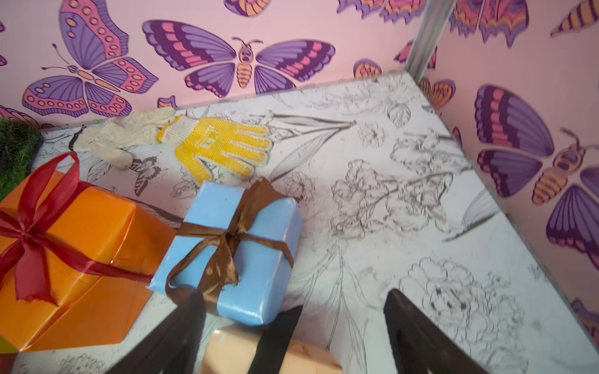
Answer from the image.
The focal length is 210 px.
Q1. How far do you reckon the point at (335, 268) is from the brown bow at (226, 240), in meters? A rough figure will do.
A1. About 0.16 meters apart.

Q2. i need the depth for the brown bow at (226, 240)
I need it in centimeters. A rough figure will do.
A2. It's about 23 centimeters away.

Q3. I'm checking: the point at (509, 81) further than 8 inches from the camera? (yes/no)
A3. Yes.

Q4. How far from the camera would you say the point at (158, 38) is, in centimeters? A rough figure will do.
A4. It's 41 centimeters away.

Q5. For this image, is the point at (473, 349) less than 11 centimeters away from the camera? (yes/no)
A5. No.

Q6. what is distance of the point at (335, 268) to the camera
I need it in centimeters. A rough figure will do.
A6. Maybe 29 centimeters.

